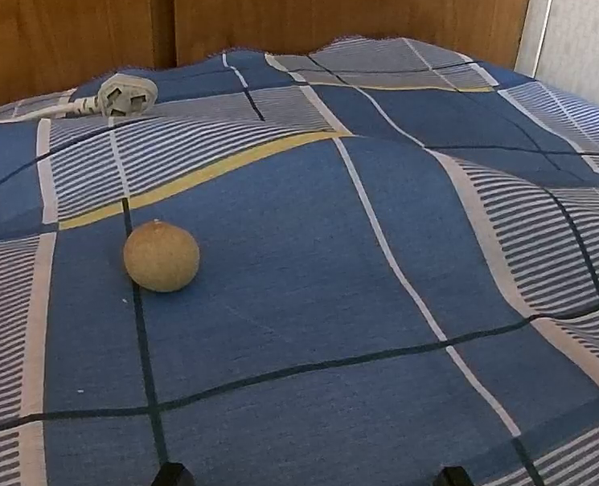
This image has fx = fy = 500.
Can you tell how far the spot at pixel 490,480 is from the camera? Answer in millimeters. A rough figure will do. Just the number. 115
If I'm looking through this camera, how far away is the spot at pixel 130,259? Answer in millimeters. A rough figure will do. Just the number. 167
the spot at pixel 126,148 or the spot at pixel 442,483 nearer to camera spot at pixel 442,483
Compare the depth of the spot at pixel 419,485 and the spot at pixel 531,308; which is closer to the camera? spot at pixel 419,485
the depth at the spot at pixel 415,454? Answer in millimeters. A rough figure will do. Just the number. 122
